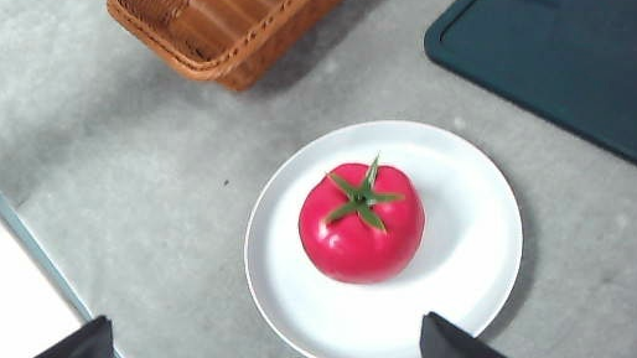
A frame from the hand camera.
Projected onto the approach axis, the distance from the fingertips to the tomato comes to 21 centimetres.
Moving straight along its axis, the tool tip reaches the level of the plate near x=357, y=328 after 21 centimetres.
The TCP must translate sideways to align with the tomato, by 6 centimetres right.
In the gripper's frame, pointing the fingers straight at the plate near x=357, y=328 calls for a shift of 6 centimetres right and 14 centimetres down.
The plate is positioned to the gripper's right.
